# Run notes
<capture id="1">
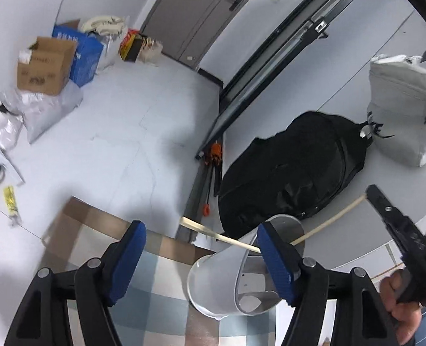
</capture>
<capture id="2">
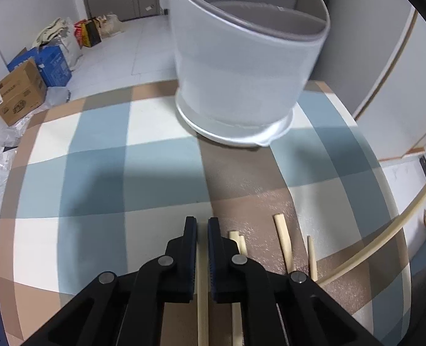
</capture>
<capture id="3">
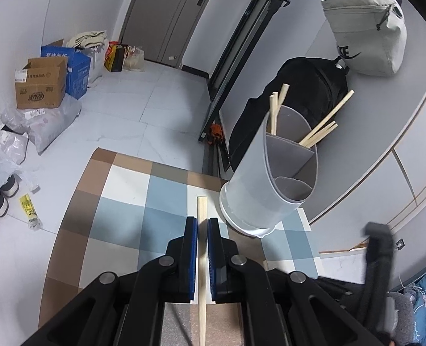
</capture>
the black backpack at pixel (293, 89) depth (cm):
44
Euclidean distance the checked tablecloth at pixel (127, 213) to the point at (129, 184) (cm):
5
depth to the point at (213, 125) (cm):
120
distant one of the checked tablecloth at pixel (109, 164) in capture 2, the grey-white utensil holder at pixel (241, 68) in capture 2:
checked tablecloth
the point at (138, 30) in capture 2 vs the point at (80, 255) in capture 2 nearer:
point at (80, 255) in capture 2
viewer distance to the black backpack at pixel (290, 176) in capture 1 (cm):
41
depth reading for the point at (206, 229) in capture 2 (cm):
13
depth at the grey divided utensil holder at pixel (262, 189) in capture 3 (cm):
23
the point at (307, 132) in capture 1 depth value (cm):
43
